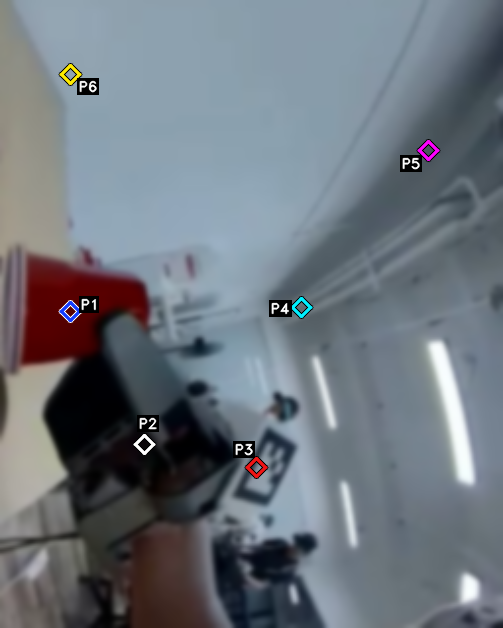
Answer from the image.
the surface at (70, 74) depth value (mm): 619
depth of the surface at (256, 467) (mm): 213
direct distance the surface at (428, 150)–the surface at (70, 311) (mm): 2674
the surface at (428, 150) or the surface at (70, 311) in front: surface at (70, 311)
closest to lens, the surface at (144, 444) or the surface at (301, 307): surface at (144, 444)
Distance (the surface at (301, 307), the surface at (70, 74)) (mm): 4816
